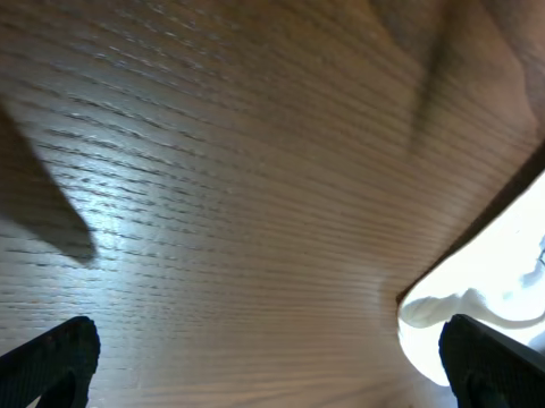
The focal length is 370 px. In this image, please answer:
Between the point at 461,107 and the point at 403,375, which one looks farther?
the point at 403,375

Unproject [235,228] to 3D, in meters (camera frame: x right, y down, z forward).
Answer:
(-0.011, 0.008, 0.114)

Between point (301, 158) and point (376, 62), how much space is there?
3.1cm

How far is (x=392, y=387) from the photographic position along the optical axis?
0.286m

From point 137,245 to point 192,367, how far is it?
8.1 centimetres

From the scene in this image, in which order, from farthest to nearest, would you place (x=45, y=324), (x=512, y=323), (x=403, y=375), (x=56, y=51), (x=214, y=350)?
(x=403, y=375)
(x=512, y=323)
(x=214, y=350)
(x=45, y=324)
(x=56, y=51)

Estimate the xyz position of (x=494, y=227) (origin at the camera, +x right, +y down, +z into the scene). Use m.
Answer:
(0.096, 0.010, 0.159)

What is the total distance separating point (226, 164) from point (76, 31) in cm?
4.4

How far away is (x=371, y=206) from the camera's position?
0.131 meters

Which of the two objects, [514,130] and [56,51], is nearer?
[56,51]

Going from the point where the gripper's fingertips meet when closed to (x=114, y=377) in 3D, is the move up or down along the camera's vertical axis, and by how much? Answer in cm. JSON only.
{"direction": "down", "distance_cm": 3.5}

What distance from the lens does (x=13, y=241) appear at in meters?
0.090

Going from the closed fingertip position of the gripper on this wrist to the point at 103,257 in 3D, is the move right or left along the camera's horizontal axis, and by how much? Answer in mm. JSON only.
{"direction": "left", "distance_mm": 46}

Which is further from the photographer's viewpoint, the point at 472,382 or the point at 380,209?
the point at 380,209

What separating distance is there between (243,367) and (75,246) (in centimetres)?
11.1

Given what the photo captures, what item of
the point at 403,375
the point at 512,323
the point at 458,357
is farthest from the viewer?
the point at 403,375

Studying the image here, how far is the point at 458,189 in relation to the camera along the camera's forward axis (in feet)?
0.470

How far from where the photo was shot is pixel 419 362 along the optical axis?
21.1cm

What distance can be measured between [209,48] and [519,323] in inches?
8.11

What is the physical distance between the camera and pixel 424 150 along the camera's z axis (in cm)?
12.2

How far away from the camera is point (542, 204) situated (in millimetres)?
152

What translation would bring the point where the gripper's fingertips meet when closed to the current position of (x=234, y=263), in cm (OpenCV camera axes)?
(-1.2, -1.4, 2.9)

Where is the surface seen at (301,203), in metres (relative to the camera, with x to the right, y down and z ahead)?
(0.009, 0.000, 0.117)

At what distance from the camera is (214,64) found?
0.261 feet

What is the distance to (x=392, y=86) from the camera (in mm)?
100

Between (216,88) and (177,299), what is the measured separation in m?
0.076

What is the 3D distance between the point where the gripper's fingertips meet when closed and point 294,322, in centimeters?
7.3
